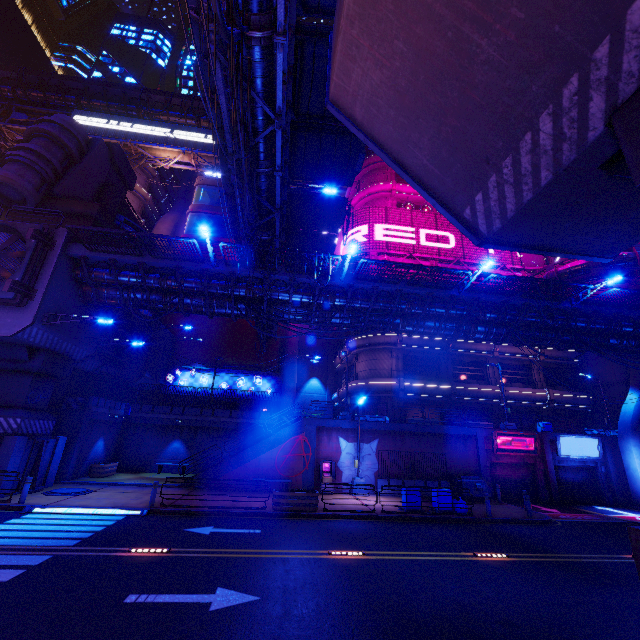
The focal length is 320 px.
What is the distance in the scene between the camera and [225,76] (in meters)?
13.5

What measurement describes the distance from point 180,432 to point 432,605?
24.4m

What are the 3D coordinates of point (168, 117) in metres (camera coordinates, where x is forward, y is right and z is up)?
(45.28, -21.44, 28.65)

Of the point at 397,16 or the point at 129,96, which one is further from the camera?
the point at 129,96

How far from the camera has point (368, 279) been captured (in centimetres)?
1920

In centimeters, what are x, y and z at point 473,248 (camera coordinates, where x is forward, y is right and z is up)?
(3519, 1688, 786)

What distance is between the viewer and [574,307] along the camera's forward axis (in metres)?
20.7

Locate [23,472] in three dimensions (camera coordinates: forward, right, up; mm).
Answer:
(16359, -15158, -7796)

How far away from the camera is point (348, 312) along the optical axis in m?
20.7

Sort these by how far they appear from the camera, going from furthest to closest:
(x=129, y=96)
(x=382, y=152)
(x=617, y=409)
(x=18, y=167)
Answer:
(x=129, y=96), (x=617, y=409), (x=18, y=167), (x=382, y=152)

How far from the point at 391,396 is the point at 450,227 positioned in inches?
791

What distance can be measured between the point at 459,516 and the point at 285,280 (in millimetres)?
15655

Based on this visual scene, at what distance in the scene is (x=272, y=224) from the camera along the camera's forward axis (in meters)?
17.9

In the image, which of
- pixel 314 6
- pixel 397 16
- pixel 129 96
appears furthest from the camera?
pixel 129 96

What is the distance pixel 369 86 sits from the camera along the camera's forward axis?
21.4ft

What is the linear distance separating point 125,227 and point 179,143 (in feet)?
71.6

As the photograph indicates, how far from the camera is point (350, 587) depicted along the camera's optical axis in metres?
8.19

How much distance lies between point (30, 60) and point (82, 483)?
95.8m

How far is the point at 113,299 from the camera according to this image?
19250mm

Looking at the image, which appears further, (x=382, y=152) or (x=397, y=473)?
(x=397, y=473)

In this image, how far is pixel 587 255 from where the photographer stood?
276 inches

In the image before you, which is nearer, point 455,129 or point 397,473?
point 455,129

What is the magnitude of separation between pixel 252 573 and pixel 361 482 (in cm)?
1355
